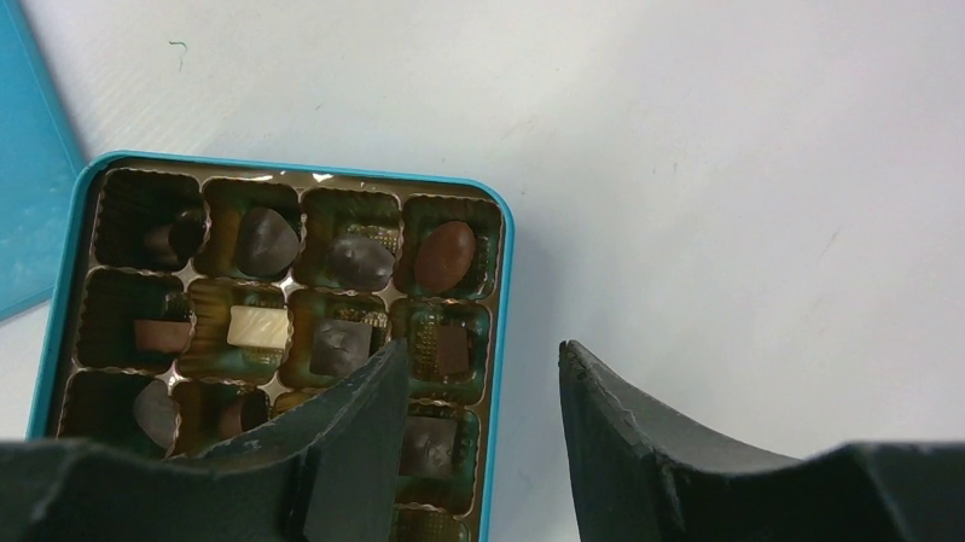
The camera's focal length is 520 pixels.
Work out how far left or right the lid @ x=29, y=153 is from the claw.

About 24.0 cm left, I think.

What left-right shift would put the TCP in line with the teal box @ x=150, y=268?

15.1 cm left to line up with the teal box @ x=150, y=268.

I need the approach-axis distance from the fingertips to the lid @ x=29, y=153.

14.7 cm in the pointing direction.

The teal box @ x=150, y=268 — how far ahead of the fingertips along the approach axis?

It's 7.5 cm.

